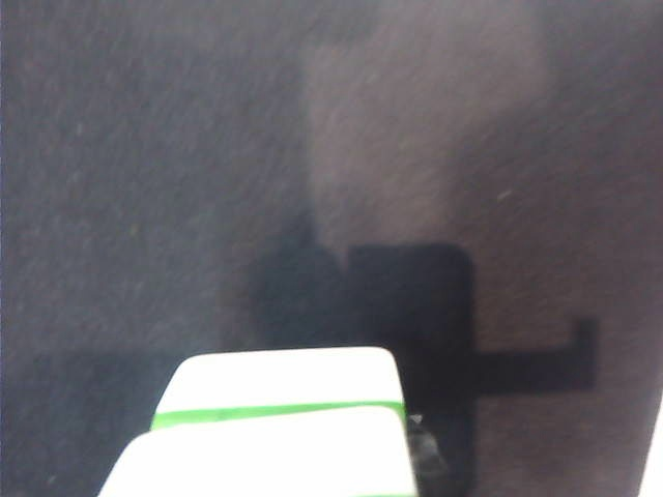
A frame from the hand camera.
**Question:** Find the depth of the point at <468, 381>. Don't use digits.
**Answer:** Five inches.

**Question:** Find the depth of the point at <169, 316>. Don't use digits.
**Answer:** Four inches.

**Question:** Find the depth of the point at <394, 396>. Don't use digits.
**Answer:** Three inches.

